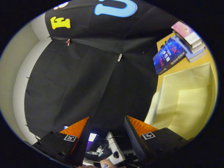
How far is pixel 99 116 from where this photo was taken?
2.384ft

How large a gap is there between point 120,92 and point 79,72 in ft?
1.617

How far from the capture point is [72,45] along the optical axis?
759 millimetres

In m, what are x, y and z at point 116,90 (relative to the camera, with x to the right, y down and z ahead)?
(0.049, 0.075, 0.780)

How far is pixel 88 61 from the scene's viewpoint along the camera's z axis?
77.8cm

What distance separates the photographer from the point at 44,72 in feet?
2.171

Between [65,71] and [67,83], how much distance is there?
15.1 cm

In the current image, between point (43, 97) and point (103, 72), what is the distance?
81.0cm

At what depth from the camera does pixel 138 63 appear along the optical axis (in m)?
0.838

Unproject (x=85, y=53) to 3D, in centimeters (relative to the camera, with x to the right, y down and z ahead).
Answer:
(-29.5, -40.8, 78.6)

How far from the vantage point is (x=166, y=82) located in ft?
0.664

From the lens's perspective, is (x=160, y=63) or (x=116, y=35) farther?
(x=116, y=35)

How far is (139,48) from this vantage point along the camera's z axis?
0.725 metres

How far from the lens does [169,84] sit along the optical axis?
0.202 meters

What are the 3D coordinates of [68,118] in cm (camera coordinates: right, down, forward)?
(-48.1, 42.9, 66.1)

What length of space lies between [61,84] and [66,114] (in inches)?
14.76

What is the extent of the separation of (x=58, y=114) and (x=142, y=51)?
1.273 metres

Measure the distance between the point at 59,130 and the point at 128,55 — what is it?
1339 millimetres

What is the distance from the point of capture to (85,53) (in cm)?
78.4

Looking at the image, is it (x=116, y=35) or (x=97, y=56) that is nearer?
(x=116, y=35)
